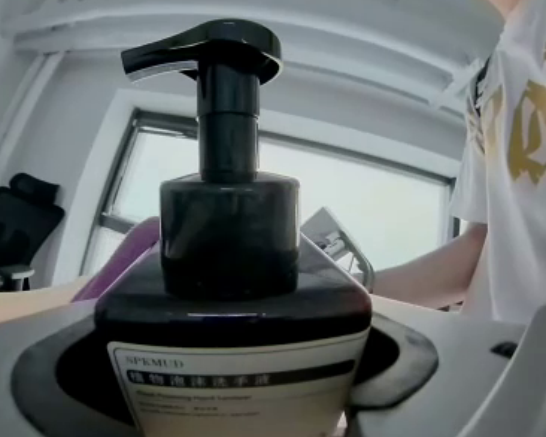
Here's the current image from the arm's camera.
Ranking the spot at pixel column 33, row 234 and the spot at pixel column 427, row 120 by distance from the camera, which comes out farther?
The spot at pixel column 427, row 120
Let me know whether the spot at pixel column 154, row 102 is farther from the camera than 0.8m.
Yes
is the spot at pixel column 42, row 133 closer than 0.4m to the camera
No
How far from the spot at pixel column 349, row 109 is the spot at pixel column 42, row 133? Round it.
Approximately 2.2m
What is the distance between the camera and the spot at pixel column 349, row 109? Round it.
Approximately 1.3m
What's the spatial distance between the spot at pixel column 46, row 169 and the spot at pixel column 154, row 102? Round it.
Approximately 0.9m
